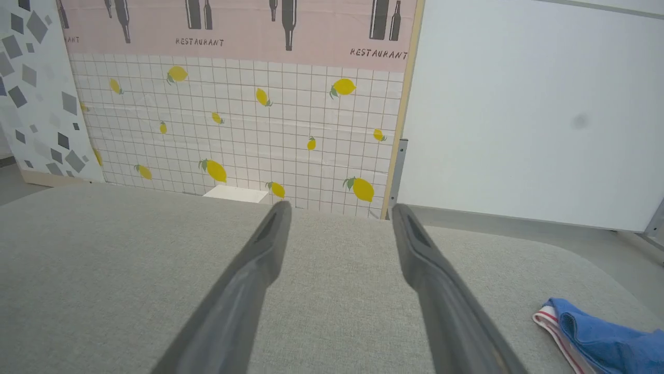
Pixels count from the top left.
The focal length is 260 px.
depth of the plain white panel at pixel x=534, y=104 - 831 millimeters
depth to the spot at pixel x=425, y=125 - 915 millimeters
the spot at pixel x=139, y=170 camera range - 1001 millimeters
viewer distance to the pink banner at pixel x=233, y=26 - 736 millimeters
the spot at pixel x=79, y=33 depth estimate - 813 millimeters
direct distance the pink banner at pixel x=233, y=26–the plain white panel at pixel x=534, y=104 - 992 millimeters
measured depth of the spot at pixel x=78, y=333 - 211 millimeters
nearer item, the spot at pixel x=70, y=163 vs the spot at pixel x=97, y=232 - the spot at pixel x=97, y=232
